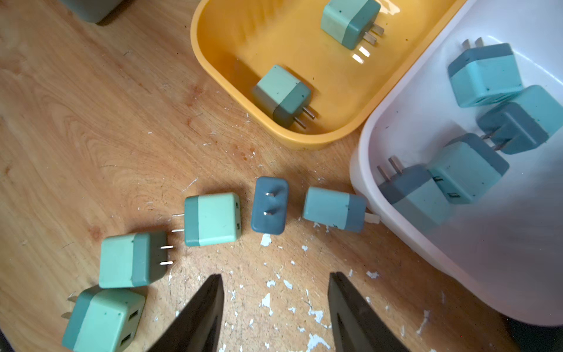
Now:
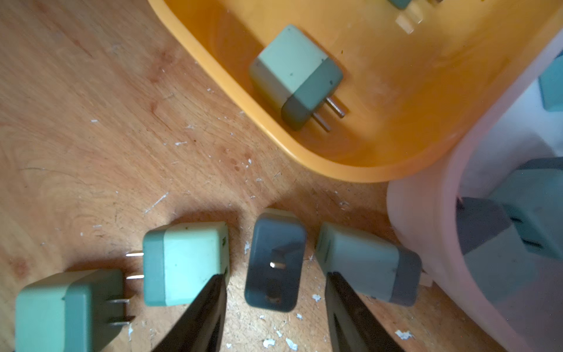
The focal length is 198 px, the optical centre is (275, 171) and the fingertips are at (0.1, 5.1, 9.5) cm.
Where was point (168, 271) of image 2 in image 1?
[200, 221]
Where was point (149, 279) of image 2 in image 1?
[188, 227]
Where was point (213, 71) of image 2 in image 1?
[230, 90]
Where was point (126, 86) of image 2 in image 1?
[171, 109]
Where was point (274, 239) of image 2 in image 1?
[267, 187]
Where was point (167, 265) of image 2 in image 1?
[200, 216]
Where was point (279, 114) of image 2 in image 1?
[271, 116]
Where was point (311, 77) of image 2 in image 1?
[290, 93]
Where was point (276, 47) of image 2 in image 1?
[268, 78]
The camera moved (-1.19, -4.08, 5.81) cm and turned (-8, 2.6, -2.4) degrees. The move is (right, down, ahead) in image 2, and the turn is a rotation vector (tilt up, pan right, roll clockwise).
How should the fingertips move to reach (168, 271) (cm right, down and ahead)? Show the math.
In image 1: (200, 221)
Lens distortion: small
Without the rotation = (200, 221) rotated by (8, -2.6, 2.4) degrees = (190, 190)
Disparity in y = 190 - 271 = -81 px
Pixels from centre = 190 - 171 = 19 px
Depth = (focal length · move down - pixels from centre · move ahead) / disparity = (198 · (-4.08) - 19 · 5.81) / (-81) = (-807.84 - 110.39) / (-81) = -918.23 / (-81) = 11.3 cm
Right of the camera ≈ -6.1 cm
Down from the camera ≈ 5.3 cm
From the fingertips = (right, down, depth) - fingertips = (-6.1, 5.3, 11.3) - (0.1, 5.1, 9.5) = (-6.2, 0.2, 1.8) cm
If I closed now, would that point be between the fingertips? no
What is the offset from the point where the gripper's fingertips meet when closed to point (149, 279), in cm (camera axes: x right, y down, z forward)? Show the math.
In image 1: (188, 227)
Lens distortion: small
Without the rotation = (188, 227) rotated by (8, -2.6, 2.4) degrees = (178, 195)
Disparity in y = 195 - 279 = -84 px
Pixels from centre = 195 - 171 = 24 px
Depth = (focal length · move down - pixels from centre · move ahead) / disparity = (198 · (-4.08) - 24 · 5.81) / (-84) = (-807.84 - 139.44) / (-84) = -947.28 / (-84) = 11.3 cm
Right of the camera ≈ -7.2 cm
Down from the camera ≈ 5.8 cm
From the fingertips = (right, down, depth) - fingertips = (-7.2, 5.8, 11.3) - (0.1, 5.1, 9.5) = (-7.3, 0.7, 1.8) cm
If I closed now, would that point be between the fingertips? no
